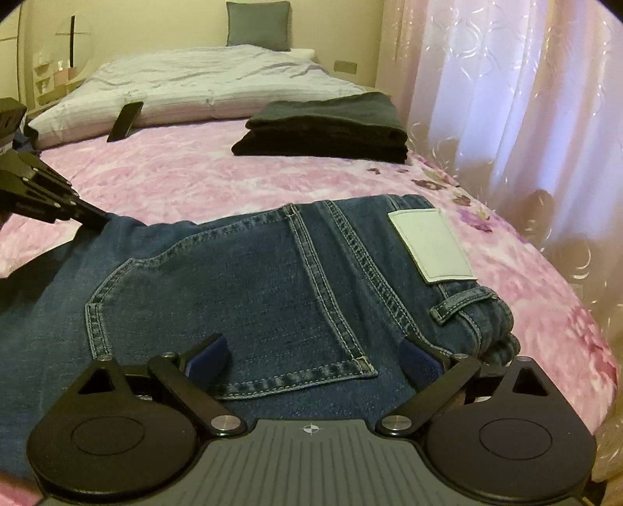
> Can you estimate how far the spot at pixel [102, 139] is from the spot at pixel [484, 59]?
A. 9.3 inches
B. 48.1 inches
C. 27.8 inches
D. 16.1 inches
B
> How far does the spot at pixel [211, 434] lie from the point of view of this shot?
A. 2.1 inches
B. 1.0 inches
A
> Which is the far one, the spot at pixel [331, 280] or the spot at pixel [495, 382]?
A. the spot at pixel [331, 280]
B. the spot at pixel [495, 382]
A
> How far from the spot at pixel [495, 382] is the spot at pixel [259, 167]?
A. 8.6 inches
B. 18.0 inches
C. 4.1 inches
B
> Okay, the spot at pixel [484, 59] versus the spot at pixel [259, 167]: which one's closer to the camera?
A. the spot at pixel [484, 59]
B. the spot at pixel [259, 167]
B
